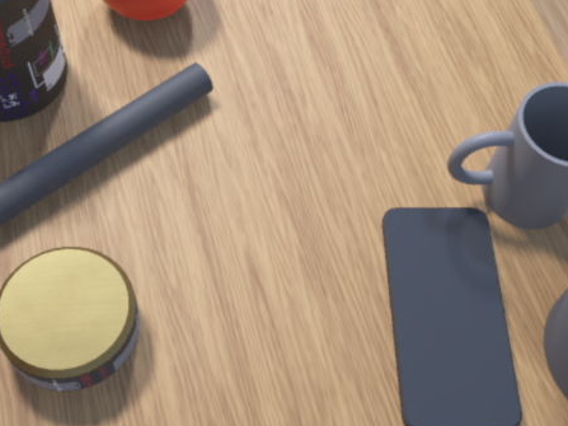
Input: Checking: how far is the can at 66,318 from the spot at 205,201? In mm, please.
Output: 132 mm
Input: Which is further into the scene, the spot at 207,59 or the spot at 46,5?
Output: the spot at 207,59
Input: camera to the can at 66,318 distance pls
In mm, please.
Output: 496 mm
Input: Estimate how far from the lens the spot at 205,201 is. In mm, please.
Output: 579 mm
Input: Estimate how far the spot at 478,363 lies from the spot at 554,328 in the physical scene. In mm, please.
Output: 54 mm
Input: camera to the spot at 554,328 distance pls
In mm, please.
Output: 527 mm
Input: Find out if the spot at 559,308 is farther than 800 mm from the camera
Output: no
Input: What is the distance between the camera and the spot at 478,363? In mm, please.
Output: 528 mm
